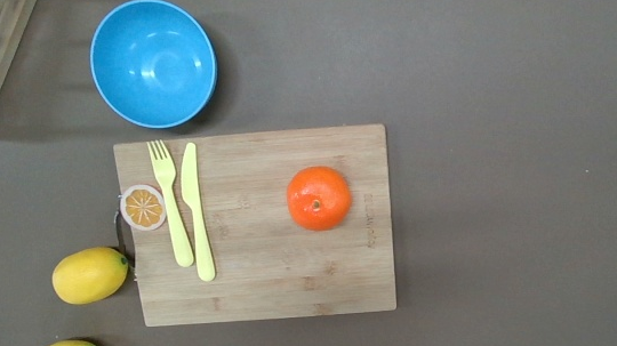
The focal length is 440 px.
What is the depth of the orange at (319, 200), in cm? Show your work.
True size ~ 7.3 cm
Endpoints: (319, 166), (319, 230)
Apparent size = 230 - 166 = 64 px
Distance = focal length * true size / apparent size = 440 * 7.3 / 64 = 50.2 cm
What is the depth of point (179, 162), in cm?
53.4
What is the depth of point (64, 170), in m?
0.550
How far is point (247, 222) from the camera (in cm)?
55.1
